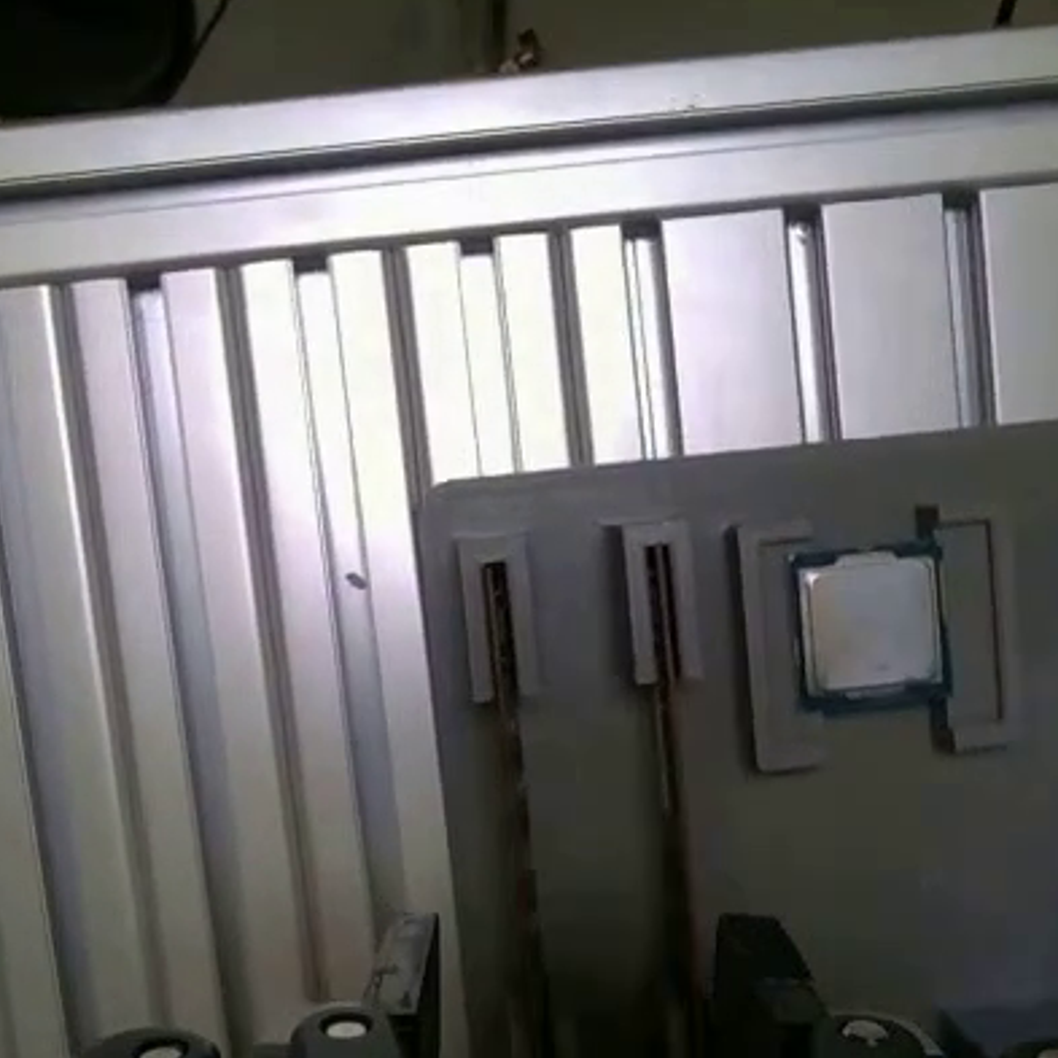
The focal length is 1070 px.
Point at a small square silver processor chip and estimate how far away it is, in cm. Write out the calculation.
Position in the image: (870, 604)
Opposite edges: (865, 550), (876, 703)
Span in the image = sqrt((876 - 865)^2 + (703 - 550)^2) = 153 px
Actual span: about 3.6 cm
Distance = focal length * actual span / span in the image = 1070 * 3.6 / 153 = 25.2 cm
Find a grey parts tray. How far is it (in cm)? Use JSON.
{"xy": [647, 779], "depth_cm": 25.7}
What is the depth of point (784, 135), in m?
0.26
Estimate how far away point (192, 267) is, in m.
0.25
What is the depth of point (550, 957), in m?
0.26
